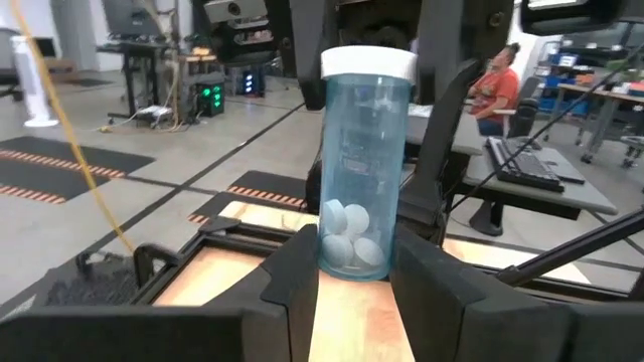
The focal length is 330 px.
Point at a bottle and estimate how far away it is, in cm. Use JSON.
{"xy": [367, 71], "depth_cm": 8.3}
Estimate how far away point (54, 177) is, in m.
2.500
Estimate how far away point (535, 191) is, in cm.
83.4
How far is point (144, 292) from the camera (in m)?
0.447
